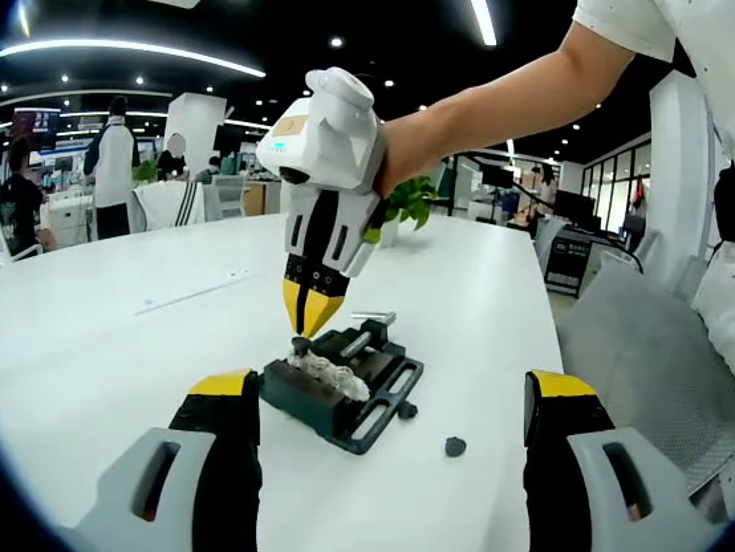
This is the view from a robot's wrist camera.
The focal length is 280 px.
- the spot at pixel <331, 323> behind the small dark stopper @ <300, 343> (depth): 16.9 centimeters
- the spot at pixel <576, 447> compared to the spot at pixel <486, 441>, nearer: The spot at pixel <576, 447>
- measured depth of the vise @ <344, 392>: 22.6 centimeters
